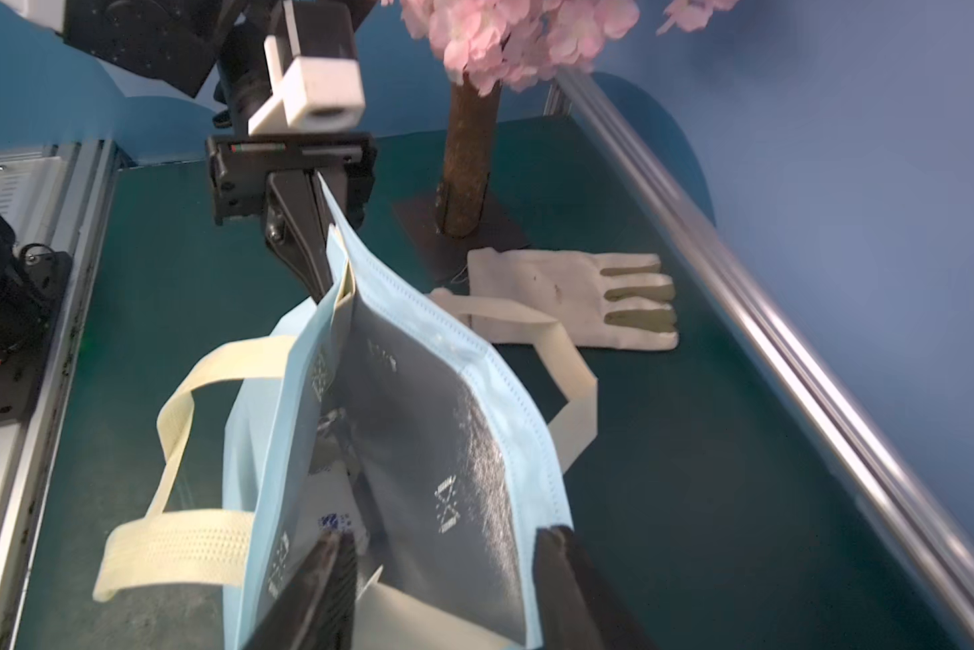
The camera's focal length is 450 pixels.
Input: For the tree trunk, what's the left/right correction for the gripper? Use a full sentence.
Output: Laterally, the tree trunk lies away from the gripper tips by 3.5 centimeters to the right.
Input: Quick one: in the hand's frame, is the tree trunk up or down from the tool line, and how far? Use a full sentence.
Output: Seen from the wrist camera, the tree trunk sits off the gripper axis vertically, at 4.6 centimeters up.
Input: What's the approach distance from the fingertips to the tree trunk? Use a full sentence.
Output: Counting only the direction the gripper points, the tree trunk is ahead of the jaw tips by 43.2 centimeters.
